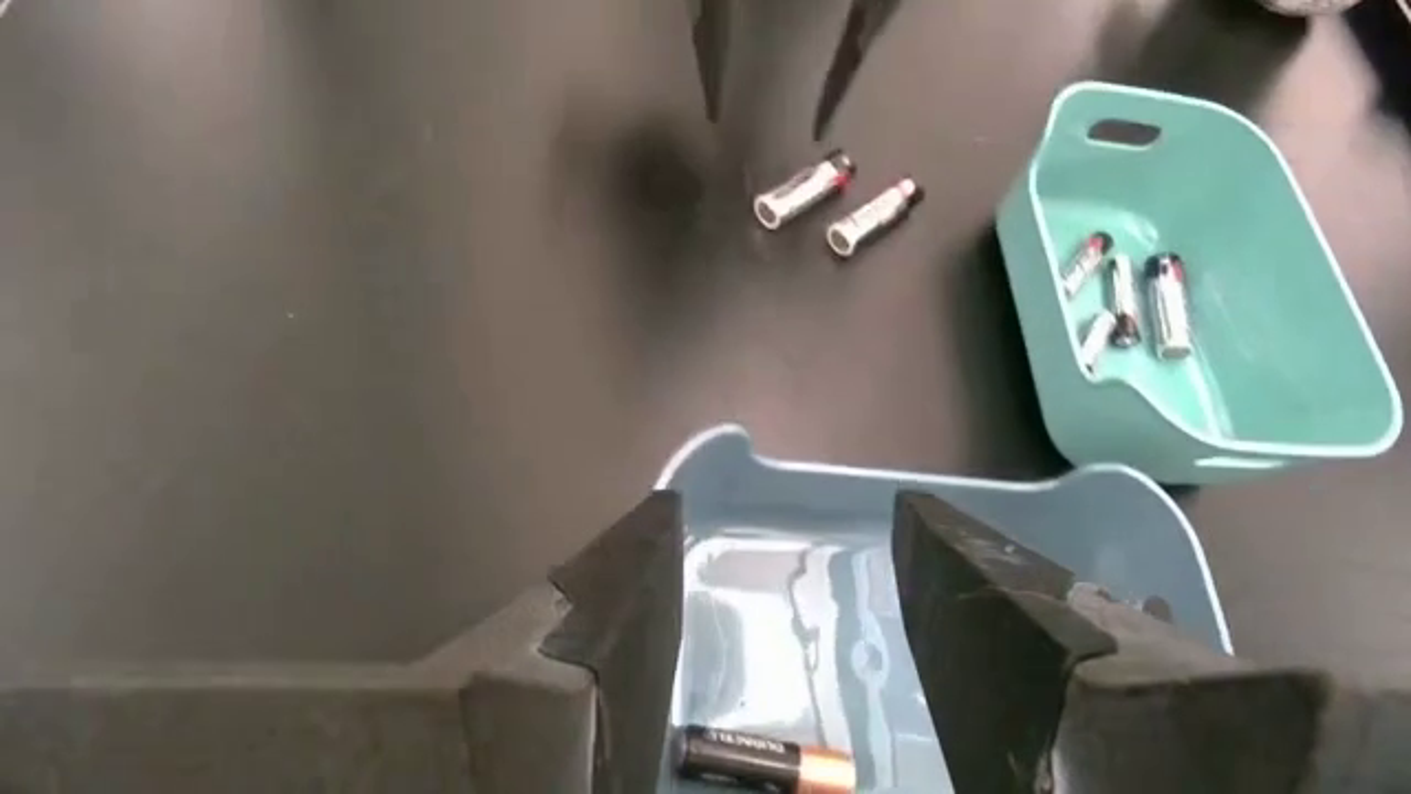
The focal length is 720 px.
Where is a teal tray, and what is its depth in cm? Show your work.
Location: (1282, 398)
Endpoints: (1021, 319), (1325, 244)
Span in pixels = sqrt((1325 - 1021)^2 + (319 - 244)^2) = 313 px
Real span: about 11.4 cm
Depth = focal length * real span / span in pixels = 720 * 11.4 / 313 = 26.2 cm
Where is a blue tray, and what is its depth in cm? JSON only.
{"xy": [796, 671], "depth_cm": 21.3}
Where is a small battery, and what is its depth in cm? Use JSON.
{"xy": [825, 177], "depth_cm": 31.0}
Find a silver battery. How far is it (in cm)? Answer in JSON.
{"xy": [885, 210], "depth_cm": 30.5}
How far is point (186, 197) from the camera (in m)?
0.258
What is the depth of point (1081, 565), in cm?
22.2
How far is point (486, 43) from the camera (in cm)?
32.1
